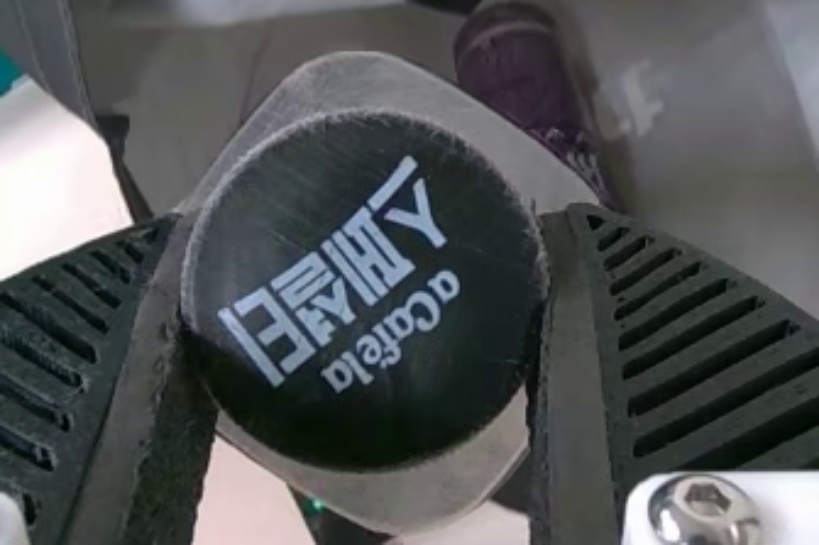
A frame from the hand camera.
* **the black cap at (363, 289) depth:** 9.7 centimetres
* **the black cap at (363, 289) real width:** 3.7 centimetres
